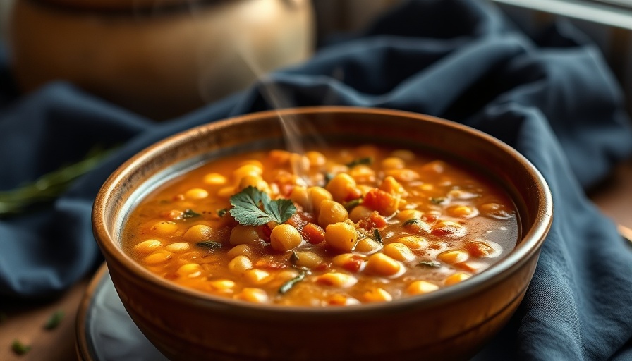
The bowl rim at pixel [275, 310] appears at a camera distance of 33.5 cm.
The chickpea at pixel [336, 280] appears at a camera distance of 37.1 cm.
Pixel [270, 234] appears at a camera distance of 40.4 cm.
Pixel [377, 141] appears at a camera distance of 49.0 cm.
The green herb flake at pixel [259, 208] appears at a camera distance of 41.5 cm.
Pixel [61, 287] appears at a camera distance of 48.8 cm.
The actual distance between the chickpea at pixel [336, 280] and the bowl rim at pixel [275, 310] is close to 4.2 cm.
